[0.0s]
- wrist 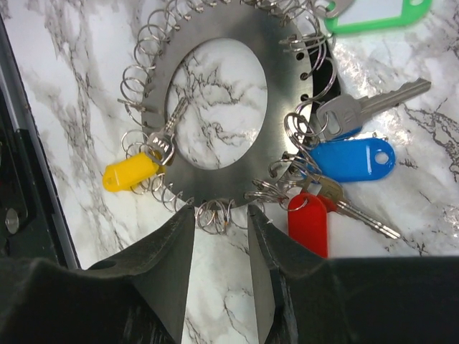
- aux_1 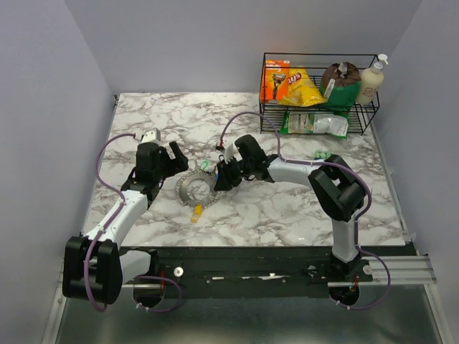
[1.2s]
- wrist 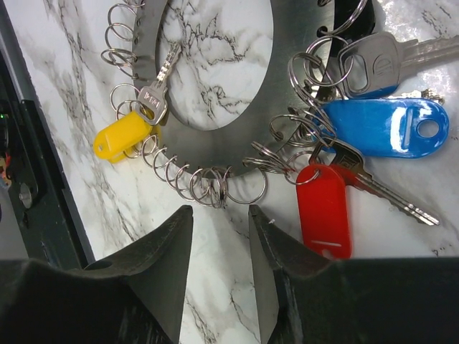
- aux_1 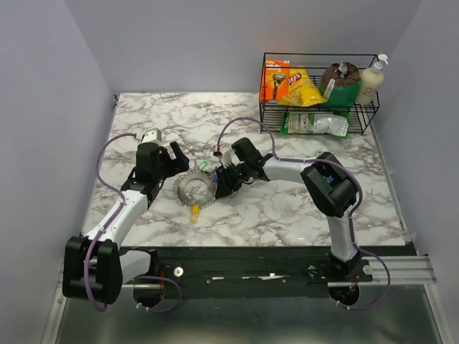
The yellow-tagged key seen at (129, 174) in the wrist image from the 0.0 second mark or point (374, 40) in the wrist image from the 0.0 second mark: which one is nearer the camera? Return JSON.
{"answer": "point (374, 40) in the wrist image from the 0.0 second mark"}

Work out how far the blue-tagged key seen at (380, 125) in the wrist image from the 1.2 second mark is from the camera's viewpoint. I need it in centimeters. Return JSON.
{"answer_cm": 10.6}

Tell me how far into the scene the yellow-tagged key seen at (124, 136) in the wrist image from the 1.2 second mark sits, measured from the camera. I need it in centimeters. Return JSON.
{"answer_cm": 18.6}

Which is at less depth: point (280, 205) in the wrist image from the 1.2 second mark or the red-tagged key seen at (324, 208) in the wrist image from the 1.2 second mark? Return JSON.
{"answer": "red-tagged key seen at (324, 208) in the wrist image from the 1.2 second mark"}

